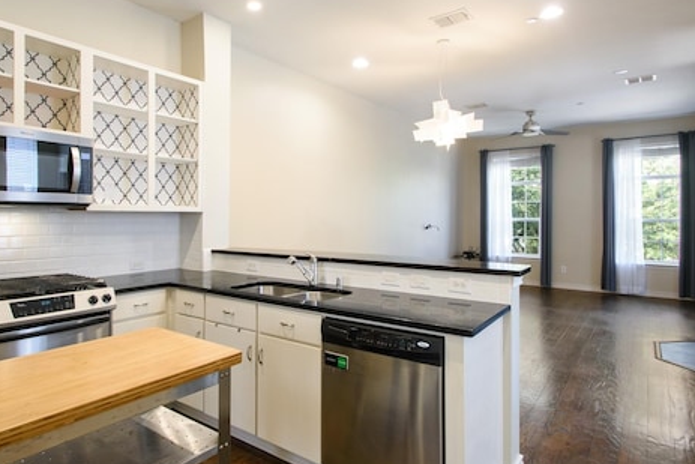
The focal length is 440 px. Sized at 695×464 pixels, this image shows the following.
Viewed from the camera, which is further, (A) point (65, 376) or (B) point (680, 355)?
(B) point (680, 355)

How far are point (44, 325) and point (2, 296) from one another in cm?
25

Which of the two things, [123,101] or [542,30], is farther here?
[542,30]

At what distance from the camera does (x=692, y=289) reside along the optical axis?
751cm

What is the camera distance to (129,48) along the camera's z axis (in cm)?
313

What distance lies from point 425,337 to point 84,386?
4.31 feet

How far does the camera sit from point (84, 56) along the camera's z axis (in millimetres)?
2563

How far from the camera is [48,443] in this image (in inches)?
41.1

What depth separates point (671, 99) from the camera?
635cm

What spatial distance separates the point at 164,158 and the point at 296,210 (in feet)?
6.28

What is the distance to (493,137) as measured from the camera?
30.1 ft

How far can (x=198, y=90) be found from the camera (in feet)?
10.8

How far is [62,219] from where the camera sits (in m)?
2.79

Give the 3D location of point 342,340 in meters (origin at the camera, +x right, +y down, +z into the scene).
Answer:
(-0.03, 0.52, 2.16)

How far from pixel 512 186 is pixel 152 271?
24.8 ft

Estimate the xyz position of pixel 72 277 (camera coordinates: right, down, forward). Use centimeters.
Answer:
(-175, 29, 264)

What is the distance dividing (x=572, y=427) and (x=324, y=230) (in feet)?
10.1

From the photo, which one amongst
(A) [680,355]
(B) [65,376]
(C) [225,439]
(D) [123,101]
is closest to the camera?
(B) [65,376]

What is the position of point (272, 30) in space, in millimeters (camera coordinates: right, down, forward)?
(-670, -1783, 3700)

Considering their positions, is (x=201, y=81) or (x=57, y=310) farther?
(x=201, y=81)

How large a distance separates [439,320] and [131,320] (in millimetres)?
1947

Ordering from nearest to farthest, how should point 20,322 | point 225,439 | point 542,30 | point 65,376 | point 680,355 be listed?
1. point 65,376
2. point 225,439
3. point 20,322
4. point 542,30
5. point 680,355

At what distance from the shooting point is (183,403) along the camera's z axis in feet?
8.47
